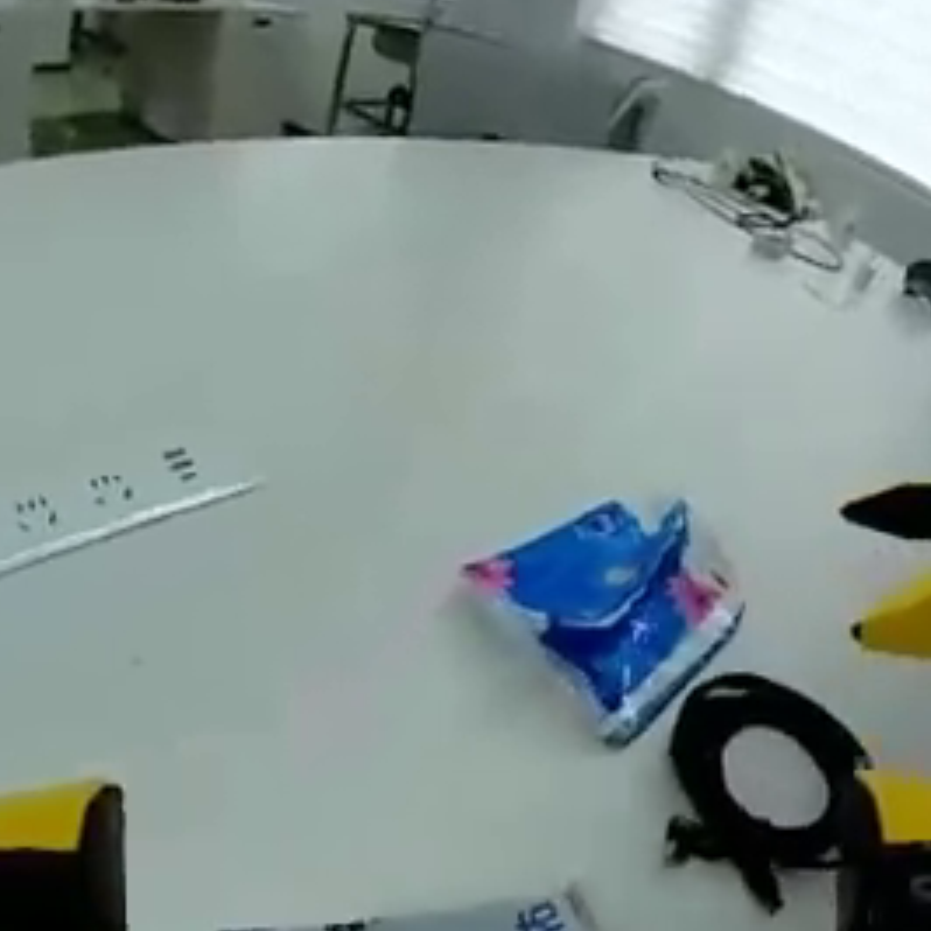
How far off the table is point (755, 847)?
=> 15 mm
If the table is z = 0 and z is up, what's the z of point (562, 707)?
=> 0 mm
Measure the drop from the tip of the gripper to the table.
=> 146 mm
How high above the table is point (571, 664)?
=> 19 mm
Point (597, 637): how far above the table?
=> 20 mm
